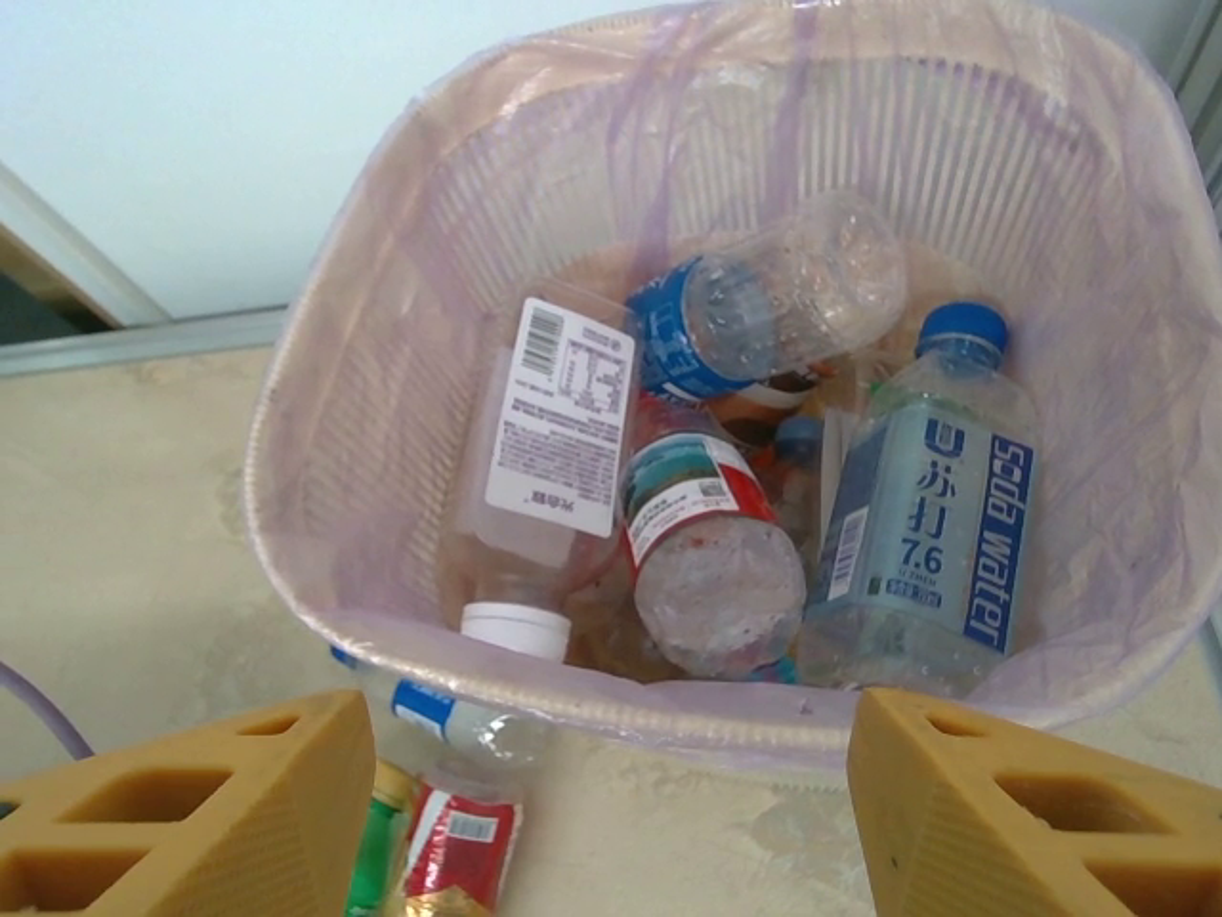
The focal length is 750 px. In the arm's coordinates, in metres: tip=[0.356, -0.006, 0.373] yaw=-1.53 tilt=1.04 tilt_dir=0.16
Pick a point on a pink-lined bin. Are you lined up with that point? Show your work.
Pink-lined bin: pixel (382, 344)
Where the gripper would land if lowered straight down: (752, 874)
Offset right in the image ≈ -0.101 m
Offset up in the image ≈ 0.150 m
Image right, in the arm's axes = (cos(yaw), sin(yaw)) = (cos(-1.53), sin(-1.53)) = (0.041, -0.999)
Image up, in the arm's axes = (-sin(yaw), cos(yaw)) = (0.999, 0.041)
Move = offset right × image right + offset up × image up = -0.101 × (0.041, -0.999) + 0.150 × (0.999, 0.041) = (0.146, 0.107) m
Goal = tip + move = (0.356, -0.006) + (0.146, 0.107) = (0.502, 0.101) m
Length of the move = √(0.146² + 0.107²) = 0.181 m
Lined up (within 0.02 m)? 0.181 ≥ 0.02, so no
